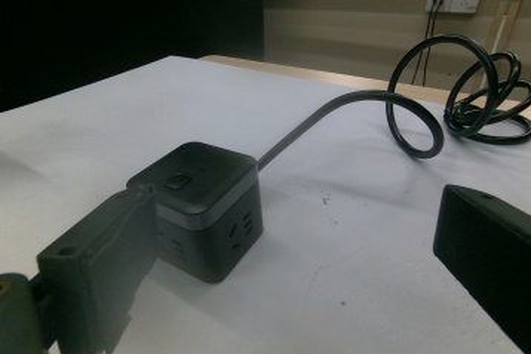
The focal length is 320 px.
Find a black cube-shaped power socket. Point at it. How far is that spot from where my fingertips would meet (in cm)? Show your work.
Where the fingertips would meet: pixel (291, 196), depth ≈ 11.2 cm
Black cube-shaped power socket: pixel (202, 177), depth ≈ 18.2 cm
Forward = object depth − fingertip depth = 18.2 − 11.2 = 7.0 cm
Right of the fingertips ≈ -4.5 cm
Down from the fingertips ≈ -0.7 cm
Straight-line distance = √(forward² + right² + down²) = √(7.0² + (-4.5)² + (-0.7)²) = 8.4 cm
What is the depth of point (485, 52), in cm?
24.7
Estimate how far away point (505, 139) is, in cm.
28.6
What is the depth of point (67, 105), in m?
0.446
